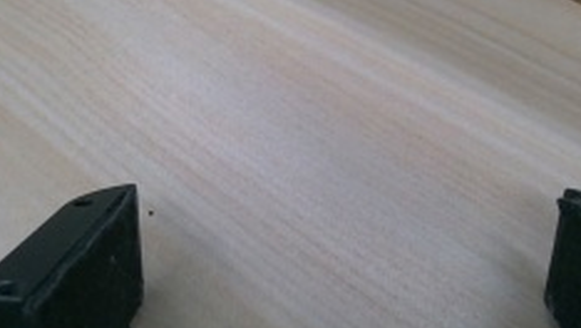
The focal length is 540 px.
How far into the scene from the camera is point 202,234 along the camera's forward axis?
0.353 ft

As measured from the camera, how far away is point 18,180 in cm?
11.5

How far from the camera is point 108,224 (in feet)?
0.251

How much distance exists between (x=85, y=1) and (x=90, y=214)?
0.287 feet

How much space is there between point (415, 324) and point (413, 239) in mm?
17

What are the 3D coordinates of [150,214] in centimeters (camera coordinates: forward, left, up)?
(11.2, 2.9, -1.1)

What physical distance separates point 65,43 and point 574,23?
0.129 metres

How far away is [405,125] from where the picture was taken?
121mm

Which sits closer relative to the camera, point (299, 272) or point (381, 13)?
point (299, 272)

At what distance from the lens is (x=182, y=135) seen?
0.396 feet

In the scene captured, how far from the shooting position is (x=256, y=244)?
107 mm

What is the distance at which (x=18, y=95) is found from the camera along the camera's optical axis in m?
0.128

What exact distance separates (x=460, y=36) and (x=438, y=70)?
0.043 feet

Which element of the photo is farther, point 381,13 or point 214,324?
point 381,13

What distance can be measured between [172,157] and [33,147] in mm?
32

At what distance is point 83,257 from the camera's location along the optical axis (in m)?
0.068

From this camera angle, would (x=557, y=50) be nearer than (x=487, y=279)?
No

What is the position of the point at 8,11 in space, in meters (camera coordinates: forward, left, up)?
(0.143, 0.074, 0.040)

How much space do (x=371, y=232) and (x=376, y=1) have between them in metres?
0.065

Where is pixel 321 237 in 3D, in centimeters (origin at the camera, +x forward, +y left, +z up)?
(10.7, -0.6, -1.5)

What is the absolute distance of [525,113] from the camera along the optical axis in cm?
12.1
